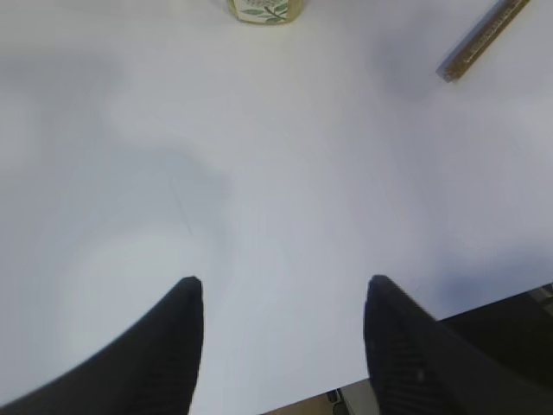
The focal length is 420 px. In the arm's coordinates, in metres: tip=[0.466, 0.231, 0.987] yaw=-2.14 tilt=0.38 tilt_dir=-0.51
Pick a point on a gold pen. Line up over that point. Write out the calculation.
Gold pen: pixel (463, 60)
Where the gripper would land: (286, 236)
Error right in the image ~ 0.136 m
Error up in the image ~ 0.140 m
Image right, in the arm's axes = (cos(yaw), sin(yaw)) = (cos(-2.14), sin(-2.14)) = (-0.539, -0.842)
Image up, in the arm's axes = (-sin(yaw), cos(yaw)) = (0.842, -0.539)
Move = error right * image right + error up * image up = 0.136 * (-0.539, -0.842) + 0.140 * (0.842, -0.539) = (0.045, -0.190) m
Goal = tip + move = (0.466, 0.231) + (0.045, -0.190) = (0.511, 0.041) m
Distance to move = sqrt(0.045**2 + (-0.190)**2) = 0.195 m
Lined up to begin with (within 0.02 m)? 0.195 >= 0.02, so no
